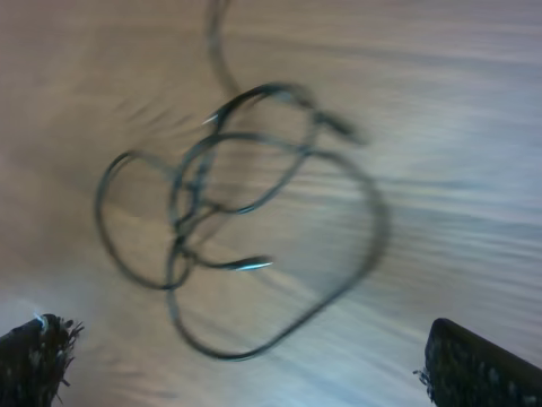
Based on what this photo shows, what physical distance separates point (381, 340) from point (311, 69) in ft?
0.796

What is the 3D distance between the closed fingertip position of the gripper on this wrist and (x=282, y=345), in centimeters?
25.9

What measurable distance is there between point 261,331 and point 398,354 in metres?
0.119

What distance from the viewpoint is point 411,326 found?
297mm

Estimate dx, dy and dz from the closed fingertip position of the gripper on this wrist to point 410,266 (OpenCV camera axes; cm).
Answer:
(11.7, 1.6, 20.4)

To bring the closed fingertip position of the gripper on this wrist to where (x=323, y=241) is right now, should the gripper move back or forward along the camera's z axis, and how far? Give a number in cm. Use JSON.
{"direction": "forward", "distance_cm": 23.1}

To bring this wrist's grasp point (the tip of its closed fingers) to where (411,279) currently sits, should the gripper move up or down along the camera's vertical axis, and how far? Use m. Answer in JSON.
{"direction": "down", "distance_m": 0.026}

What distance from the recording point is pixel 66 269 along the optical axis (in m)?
0.442

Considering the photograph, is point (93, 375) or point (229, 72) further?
point (93, 375)

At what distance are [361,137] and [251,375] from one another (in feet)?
0.791

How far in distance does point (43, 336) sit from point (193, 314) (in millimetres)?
304

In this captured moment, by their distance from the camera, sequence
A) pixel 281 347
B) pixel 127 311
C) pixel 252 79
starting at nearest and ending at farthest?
pixel 281 347 < pixel 252 79 < pixel 127 311

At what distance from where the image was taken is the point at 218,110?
0.370 meters

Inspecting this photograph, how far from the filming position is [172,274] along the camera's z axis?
15.07 inches

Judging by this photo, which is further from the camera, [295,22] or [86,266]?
[86,266]

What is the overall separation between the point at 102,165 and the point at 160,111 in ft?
0.335

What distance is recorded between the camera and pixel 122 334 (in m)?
0.405

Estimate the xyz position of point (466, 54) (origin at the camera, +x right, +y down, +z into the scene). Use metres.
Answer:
(0.152, -0.115, 0.290)

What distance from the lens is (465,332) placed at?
86 mm

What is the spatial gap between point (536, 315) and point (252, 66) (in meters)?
0.311

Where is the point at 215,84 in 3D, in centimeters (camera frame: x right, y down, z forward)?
(-5.8, -12.3, 37.3)

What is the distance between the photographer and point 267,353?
0.340 metres

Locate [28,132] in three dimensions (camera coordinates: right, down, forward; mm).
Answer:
(-331, -97, 479)

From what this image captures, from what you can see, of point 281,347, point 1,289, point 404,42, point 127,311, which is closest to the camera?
point 404,42

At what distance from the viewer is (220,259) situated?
362mm

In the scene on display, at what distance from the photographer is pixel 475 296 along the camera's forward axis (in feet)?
0.923

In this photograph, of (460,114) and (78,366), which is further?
(78,366)
